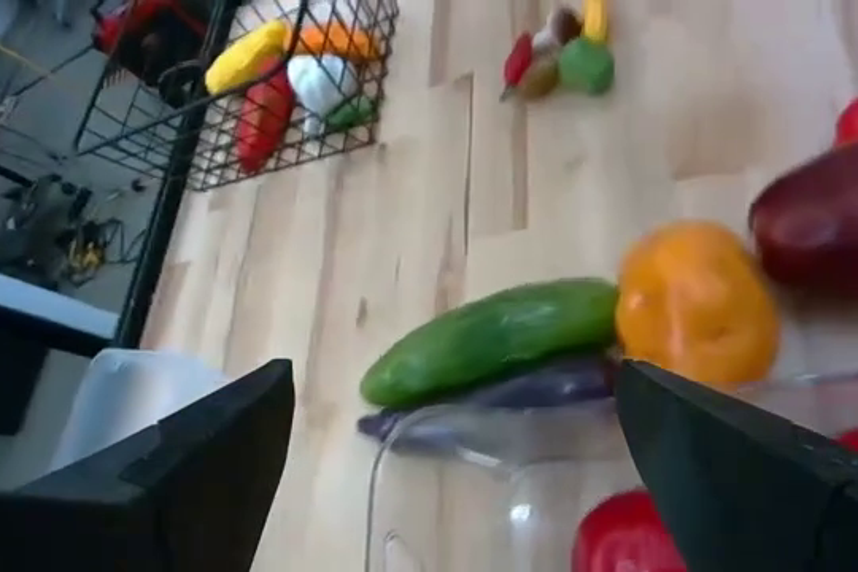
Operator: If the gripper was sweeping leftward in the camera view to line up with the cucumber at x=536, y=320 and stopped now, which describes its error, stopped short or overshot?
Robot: overshot
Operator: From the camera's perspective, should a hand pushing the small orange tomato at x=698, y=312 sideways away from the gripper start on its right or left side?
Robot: left
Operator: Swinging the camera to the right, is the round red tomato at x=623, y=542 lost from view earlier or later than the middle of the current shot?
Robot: later
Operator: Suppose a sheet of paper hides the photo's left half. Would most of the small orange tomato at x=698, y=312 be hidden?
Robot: no
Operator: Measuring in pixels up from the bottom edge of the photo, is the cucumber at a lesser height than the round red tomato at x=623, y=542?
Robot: no
